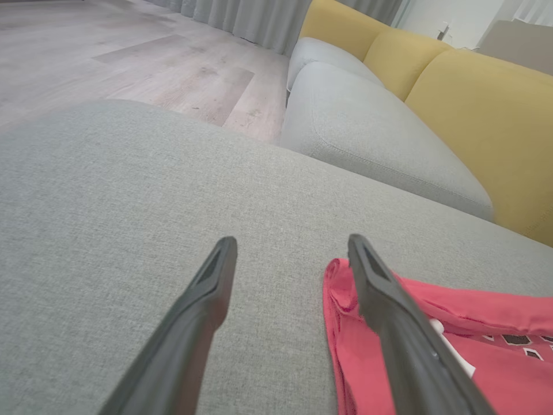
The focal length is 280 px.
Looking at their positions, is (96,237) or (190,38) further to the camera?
(190,38)

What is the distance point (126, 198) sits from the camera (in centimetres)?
24.8

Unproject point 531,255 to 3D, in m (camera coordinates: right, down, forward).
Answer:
(0.416, 0.077, 0.422)

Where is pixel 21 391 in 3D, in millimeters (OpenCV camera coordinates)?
(-127, 91, 133)

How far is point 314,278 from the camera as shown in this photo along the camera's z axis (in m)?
0.236

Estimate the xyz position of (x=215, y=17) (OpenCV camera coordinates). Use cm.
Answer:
(-69.0, -215.1, 324.6)

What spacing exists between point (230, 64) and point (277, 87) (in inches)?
16.78

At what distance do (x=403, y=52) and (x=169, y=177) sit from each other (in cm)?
202.6

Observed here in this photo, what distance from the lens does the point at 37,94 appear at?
1050 millimetres

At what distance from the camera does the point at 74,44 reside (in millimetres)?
1544

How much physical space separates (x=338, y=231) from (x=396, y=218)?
11.4cm

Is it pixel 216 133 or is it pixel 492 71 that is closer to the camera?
pixel 216 133

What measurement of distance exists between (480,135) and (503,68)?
29.0cm

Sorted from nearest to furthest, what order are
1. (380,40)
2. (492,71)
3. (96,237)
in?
(96,237), (492,71), (380,40)

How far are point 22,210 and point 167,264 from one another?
117 millimetres

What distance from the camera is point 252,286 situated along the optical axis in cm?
21.3

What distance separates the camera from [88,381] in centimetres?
14.4

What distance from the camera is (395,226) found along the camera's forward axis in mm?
341

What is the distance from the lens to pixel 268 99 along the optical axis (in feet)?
6.219

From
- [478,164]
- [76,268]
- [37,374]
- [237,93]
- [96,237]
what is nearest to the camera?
[37,374]

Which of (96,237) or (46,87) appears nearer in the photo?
(96,237)

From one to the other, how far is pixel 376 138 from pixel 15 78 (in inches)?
53.04

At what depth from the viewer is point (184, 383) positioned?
6.1 cm
